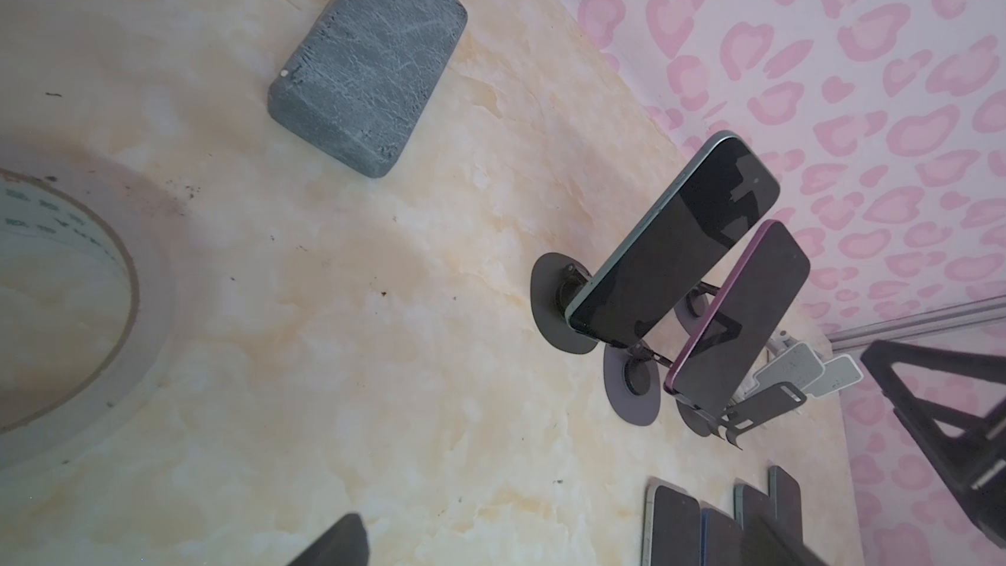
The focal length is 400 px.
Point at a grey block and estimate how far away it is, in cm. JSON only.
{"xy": [352, 91], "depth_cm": 22.3}
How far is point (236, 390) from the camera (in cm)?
18.1
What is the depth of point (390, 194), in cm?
25.8
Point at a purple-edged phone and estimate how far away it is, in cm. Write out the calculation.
Position in the image: (767, 276)
Edge pixels: (689, 401), (792, 237)
Span in pixels = sqrt((792 - 689)**2 + (401 - 237)**2) = 194 px
Real span ~ 14.4 cm
Distance from the camera = focal length * real span / span in pixels = 400 * 14.4 / 194 = 29.7 cm
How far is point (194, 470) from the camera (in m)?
0.165
